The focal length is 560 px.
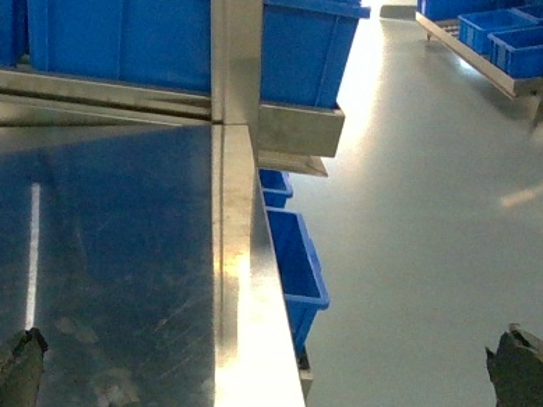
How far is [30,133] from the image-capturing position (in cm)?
71.4

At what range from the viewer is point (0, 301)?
0.42 meters

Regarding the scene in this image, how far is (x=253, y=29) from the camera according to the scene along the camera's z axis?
27.55 inches

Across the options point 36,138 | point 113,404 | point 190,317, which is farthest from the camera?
point 36,138

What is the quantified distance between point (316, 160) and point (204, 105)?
0.674ft

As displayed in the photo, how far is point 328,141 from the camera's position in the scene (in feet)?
2.79

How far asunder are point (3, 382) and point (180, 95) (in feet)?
2.42

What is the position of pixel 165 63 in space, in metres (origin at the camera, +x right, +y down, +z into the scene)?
(-0.153, -0.201, 0.798)

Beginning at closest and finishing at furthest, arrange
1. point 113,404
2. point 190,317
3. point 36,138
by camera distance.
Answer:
point 113,404 → point 190,317 → point 36,138

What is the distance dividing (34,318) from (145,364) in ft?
0.34

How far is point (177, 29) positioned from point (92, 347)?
52.1 centimetres

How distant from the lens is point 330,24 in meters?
0.80

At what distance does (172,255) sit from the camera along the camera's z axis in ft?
1.61

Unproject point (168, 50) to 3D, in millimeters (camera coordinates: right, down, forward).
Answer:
(-148, -217, 789)

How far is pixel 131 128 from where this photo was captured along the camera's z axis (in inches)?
29.28

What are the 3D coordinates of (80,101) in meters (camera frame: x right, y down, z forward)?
(-0.272, -0.146, 0.776)

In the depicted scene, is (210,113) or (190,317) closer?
(190,317)

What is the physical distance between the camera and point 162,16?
76.3cm

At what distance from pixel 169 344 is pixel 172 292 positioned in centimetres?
6.1

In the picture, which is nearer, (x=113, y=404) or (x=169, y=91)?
(x=113, y=404)

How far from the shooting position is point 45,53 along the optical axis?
30.35 inches

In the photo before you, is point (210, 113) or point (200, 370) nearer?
point (200, 370)

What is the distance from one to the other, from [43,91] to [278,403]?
0.59 m
